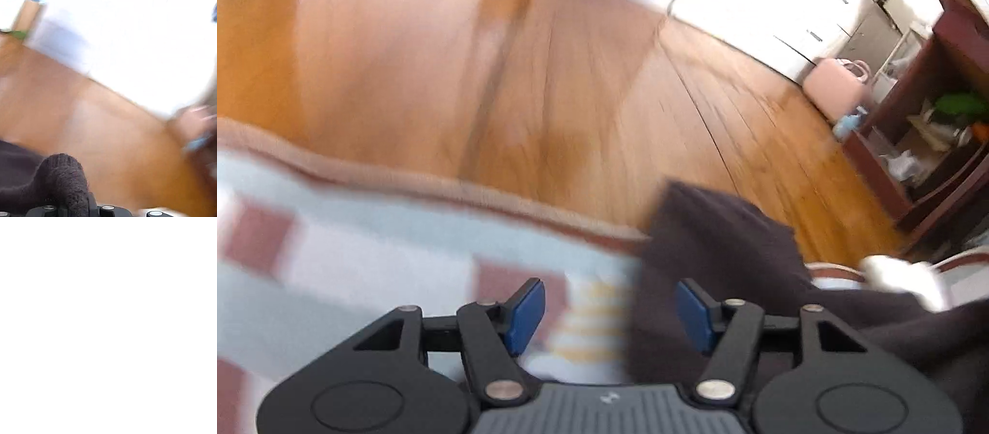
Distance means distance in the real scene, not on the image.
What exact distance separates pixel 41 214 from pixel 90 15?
1418 millimetres

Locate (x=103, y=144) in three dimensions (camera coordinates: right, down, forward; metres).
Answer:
(-0.016, 0.113, 0.674)

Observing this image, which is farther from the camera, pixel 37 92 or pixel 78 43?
pixel 78 43

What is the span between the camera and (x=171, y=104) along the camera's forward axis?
5.068 feet

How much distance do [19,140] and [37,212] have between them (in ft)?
1.355

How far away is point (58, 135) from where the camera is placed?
1.882ft

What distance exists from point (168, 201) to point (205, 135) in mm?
774

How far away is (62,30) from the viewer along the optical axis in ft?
4.428

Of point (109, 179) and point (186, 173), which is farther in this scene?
point (186, 173)

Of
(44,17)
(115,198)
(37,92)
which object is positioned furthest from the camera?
(44,17)

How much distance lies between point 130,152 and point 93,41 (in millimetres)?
892

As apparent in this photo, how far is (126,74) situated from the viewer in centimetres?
147.0

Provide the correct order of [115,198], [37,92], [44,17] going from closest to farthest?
[115,198], [37,92], [44,17]

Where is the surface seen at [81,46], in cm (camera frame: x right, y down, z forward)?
(-16.4, -41.1, 139.3)

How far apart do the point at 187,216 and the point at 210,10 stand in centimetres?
136.4

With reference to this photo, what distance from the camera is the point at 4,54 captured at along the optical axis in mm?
864

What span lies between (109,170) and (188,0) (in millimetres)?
1308

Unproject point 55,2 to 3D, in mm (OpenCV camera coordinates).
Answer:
(-315, -706, 1289)

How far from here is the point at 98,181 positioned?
19.90 inches

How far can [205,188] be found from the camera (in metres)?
0.914

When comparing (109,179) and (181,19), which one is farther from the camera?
(181,19)

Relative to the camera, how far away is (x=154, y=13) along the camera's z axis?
1347mm

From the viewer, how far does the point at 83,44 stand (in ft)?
4.565
